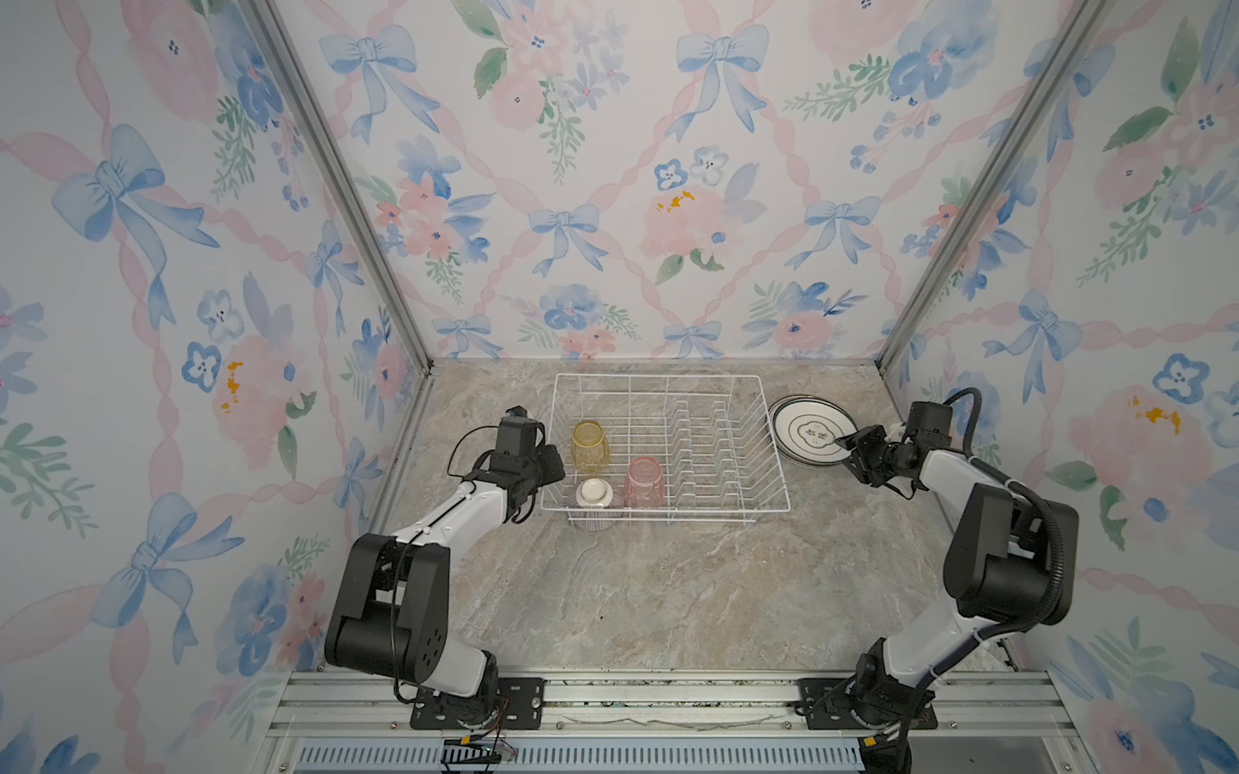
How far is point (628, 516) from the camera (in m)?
0.954
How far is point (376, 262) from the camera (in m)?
1.005
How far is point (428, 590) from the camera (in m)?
0.449
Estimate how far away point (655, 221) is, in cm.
97.8
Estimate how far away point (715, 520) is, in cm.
96.2
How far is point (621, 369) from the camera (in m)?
1.217
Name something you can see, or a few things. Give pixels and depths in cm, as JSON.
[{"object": "yellow ribbed glass cup", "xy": [590, 452], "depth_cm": 94.6}, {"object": "pink ribbed glass cup", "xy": [645, 484], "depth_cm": 87.6}, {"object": "white wire dish rack", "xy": [648, 449], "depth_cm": 106.3}, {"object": "small white ceramic bowl", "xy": [591, 492], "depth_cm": 90.9}]
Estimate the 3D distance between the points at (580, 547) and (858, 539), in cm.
53.9
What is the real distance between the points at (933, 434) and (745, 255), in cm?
52.0
